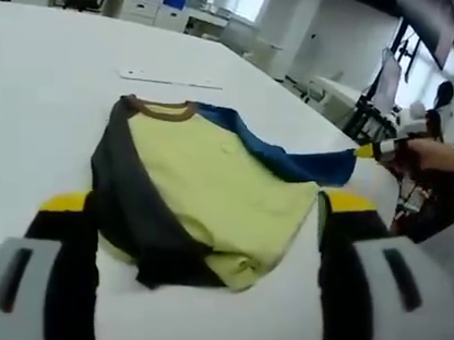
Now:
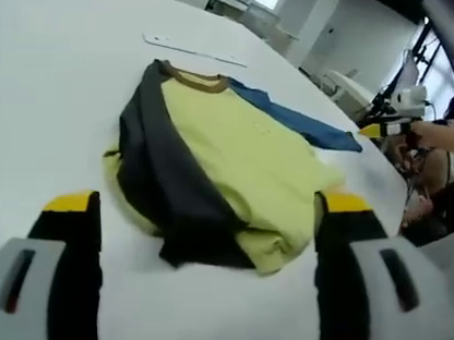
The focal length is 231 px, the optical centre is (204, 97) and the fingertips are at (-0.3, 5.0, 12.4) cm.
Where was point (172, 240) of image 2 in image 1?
[143, 266]
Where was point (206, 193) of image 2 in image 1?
[169, 224]
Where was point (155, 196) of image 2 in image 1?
[124, 229]
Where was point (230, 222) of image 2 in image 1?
[194, 249]
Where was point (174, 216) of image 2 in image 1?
[140, 245]
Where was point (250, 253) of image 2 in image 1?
[220, 273]
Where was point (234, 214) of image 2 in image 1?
[195, 241]
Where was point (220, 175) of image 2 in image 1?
[182, 206]
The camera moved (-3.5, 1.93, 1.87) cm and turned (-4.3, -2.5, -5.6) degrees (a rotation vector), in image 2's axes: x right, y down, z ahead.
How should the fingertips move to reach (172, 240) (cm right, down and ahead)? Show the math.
Match in image 1: (143, 266)
Lens distortion: too large to triangulate
Depth by eye: about 15.5 cm
Right of the camera: about -2.6 cm
Down from the camera: about 11.2 cm
Offset = (right, down, depth) - fingertips = (-2.6, 11.2, 15.5) - (-0.3, 5.0, 12.4) = (-2.3, 6.2, 3.1) cm
Between the fingers? no
